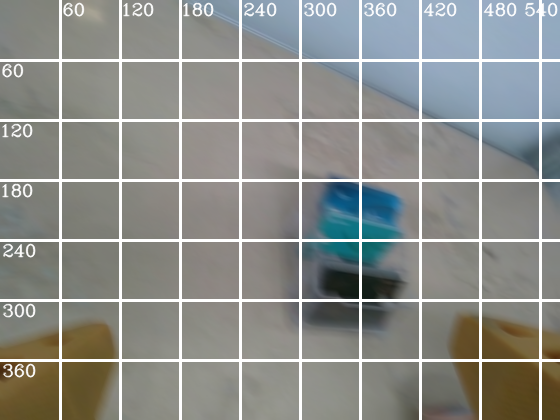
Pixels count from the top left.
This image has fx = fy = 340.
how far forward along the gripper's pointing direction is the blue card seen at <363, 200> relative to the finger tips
0.221 m

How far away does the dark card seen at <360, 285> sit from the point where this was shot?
0.295 m

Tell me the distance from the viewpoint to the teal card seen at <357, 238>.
0.311 m

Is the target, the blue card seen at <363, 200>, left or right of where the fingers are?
right

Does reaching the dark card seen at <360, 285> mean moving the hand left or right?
right

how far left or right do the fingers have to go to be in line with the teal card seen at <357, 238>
right by 0.071 m

